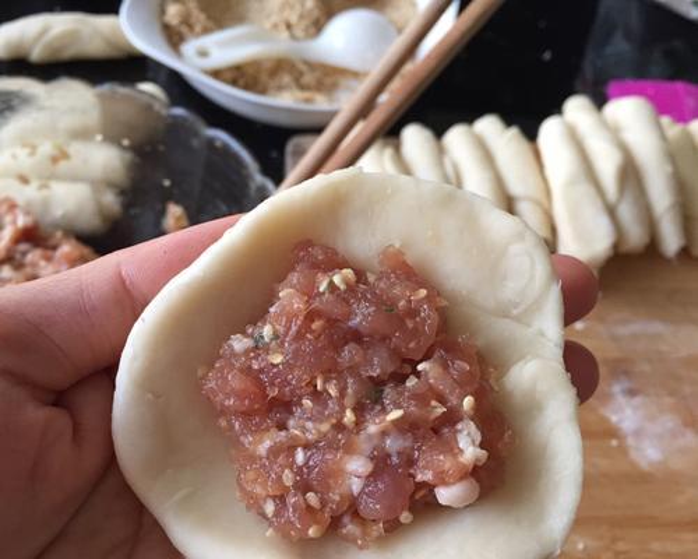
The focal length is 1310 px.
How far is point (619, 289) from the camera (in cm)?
64.4
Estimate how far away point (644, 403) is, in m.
0.61
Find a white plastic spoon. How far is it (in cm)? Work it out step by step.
Position in the image: (325, 48)
Edges: (180, 51), (395, 37)
Size in pixels = sqrt((395 - 180)**2 + (51 - 37)**2) = 215 px
Physical size ~ 12.0 cm
Distance = focal length * physical size / size in pixels = 1310 * 12.0 / 215 = 73.1 cm
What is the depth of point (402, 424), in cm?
43.0
